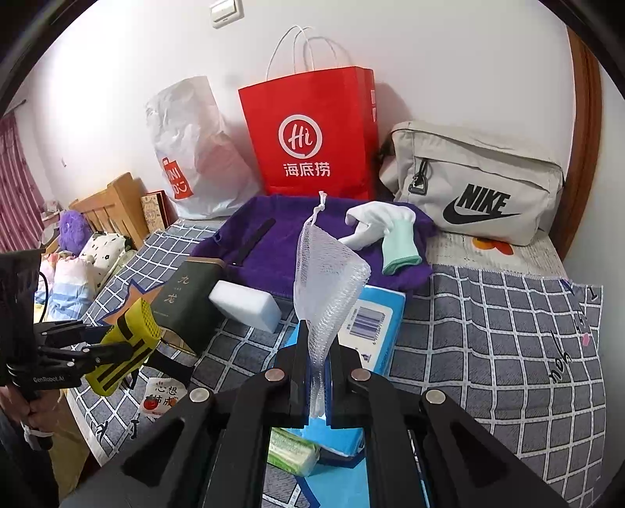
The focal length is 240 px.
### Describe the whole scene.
A black gripper holds up a white mesh net over a surface covered with a dark grid-patterned cloth. Assorted items such as a purple cloth, a white block, a dark green box and a blue pack lie on it, with bags lined up against a white wall behind. On the left, a hand holds another black device near a yellow and black striped item, with a wooden headboard and a pink curtain in the background.

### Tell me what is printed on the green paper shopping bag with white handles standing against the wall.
The paper shopping bag with white handles is red, not green, and it has a white circular "Hi" logo with Chinese characters and smaller lettering below it.

### What is the depth value of the white Miniso plastic bag @ (x=195, y=156)? In cm, please.
~38.5 cm.

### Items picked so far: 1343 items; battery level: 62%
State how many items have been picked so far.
So far, 1343 items have been picked.

